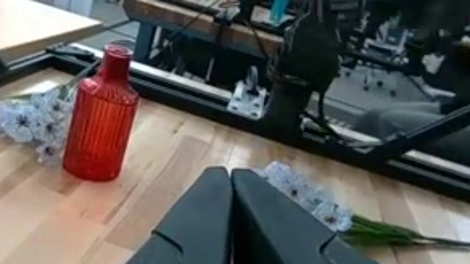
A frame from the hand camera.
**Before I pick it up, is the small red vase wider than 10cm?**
No.

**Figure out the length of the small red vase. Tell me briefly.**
That's around 13.6cm.

